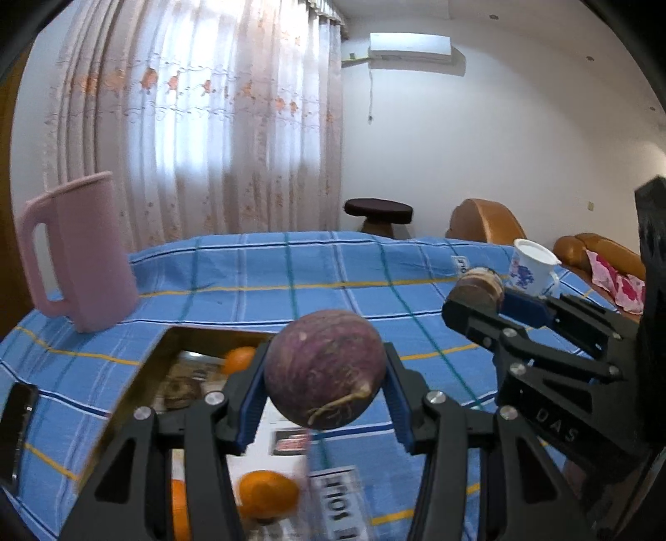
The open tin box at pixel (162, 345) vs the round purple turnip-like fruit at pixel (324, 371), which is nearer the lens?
Of the round purple turnip-like fruit at pixel (324, 371) and the open tin box at pixel (162, 345), the one nearer the lens is the round purple turnip-like fruit.
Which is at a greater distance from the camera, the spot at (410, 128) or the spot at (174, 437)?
Of the spot at (410, 128) and the spot at (174, 437), the one sitting further away is the spot at (410, 128).
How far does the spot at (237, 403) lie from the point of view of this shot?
The spot at (237, 403) lies at roughly 74 millimeters from the camera.
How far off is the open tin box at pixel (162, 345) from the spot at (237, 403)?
A straight line from the spot at (237, 403) to the open tin box at pixel (162, 345) would be 186 millimeters long.
